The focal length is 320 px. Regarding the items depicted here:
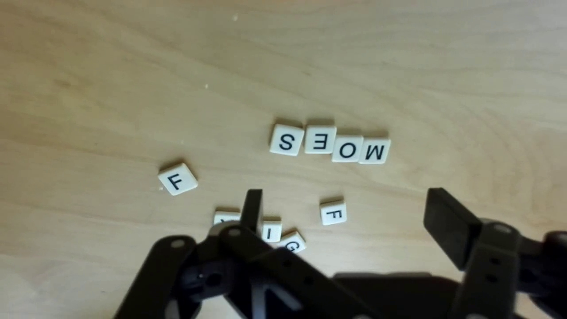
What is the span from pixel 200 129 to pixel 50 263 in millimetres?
163

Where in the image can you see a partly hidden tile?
(227, 217)

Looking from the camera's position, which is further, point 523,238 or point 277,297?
point 523,238

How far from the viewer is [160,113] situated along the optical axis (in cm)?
18.7

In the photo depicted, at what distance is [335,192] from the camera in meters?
0.235

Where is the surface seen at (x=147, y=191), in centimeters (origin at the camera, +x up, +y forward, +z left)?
(-2.0, 21.6, 9.2)

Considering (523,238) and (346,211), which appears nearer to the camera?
(523,238)

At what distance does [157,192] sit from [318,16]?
0.487 feet

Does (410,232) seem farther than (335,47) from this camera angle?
Yes

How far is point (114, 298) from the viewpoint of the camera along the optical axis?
0.272m

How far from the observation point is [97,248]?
239 millimetres

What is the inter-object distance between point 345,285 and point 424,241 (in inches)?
8.62

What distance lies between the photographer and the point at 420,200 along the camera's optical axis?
0.251 metres

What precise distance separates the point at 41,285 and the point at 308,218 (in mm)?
215

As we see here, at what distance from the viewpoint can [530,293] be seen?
0.381ft

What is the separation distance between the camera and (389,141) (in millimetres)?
214

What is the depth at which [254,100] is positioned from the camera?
189 millimetres

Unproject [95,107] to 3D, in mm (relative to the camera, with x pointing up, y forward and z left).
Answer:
(30, 181, 106)
